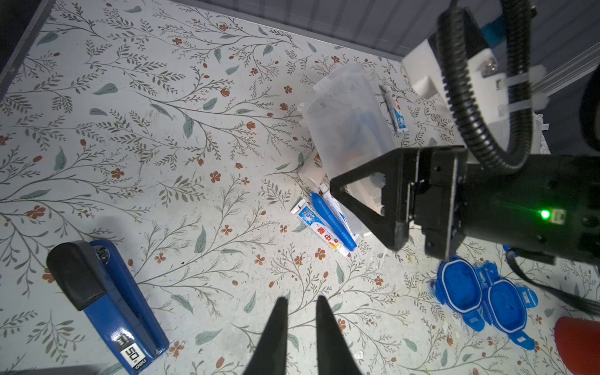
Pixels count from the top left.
> Which object lies further away from the lens, the surface at (191, 214) or the surface at (416, 130)?
The surface at (416, 130)
> How far is the surface at (273, 226) from where the picture was taken?
32.1 cm
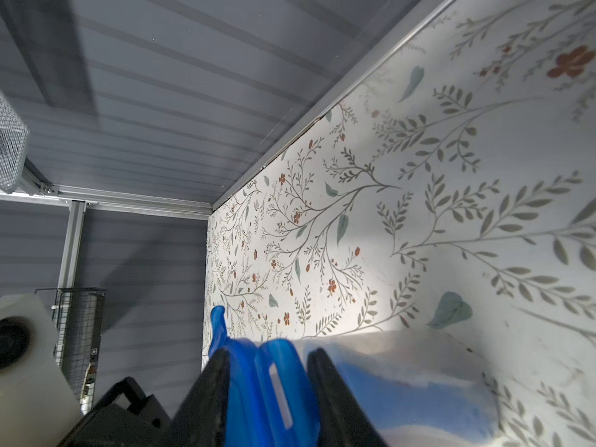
> Which object lies further away from the lens, the surface at (66, 212) or the surface at (544, 15)?
The surface at (66, 212)
> How far is the surface at (150, 76) from where the picture was taken?
29.9 cm
